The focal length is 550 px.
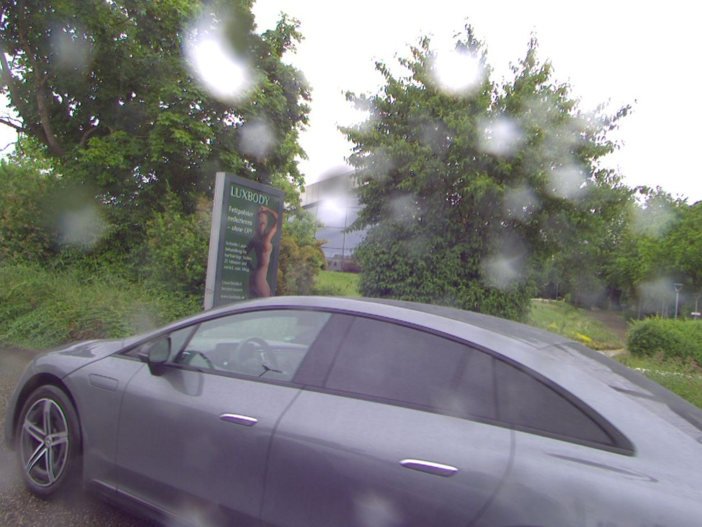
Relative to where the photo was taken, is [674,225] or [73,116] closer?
[73,116]

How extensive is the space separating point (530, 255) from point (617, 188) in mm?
1430

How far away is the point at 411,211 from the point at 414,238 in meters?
0.37

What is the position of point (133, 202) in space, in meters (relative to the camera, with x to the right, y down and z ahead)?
(-4.26, -1.15, 10.98)

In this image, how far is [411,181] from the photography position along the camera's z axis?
6.58m

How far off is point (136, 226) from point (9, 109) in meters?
4.95

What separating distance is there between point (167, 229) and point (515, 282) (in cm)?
633

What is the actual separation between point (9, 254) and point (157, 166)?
3.71 metres

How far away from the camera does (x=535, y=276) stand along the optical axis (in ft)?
26.3

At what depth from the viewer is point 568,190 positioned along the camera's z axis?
763 cm

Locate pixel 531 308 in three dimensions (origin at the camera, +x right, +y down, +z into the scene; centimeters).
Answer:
(268, 64, 810)

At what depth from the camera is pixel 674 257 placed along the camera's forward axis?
39376mm

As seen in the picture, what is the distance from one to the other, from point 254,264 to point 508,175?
4191 mm

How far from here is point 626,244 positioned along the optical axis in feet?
201

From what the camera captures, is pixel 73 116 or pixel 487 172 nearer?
pixel 487 172

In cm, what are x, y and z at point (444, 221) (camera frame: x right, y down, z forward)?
(125, -53, 737)

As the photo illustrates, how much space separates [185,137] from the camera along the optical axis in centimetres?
1002

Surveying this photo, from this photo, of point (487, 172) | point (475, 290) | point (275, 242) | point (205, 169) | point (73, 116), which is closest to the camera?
point (487, 172)

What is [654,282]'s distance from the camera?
49.1 metres

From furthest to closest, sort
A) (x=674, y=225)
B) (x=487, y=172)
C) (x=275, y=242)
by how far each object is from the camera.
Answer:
(x=674, y=225)
(x=275, y=242)
(x=487, y=172)

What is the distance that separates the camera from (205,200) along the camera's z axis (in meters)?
11.0

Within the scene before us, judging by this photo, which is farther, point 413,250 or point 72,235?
point 72,235

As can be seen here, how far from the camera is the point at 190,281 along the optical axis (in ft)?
31.8
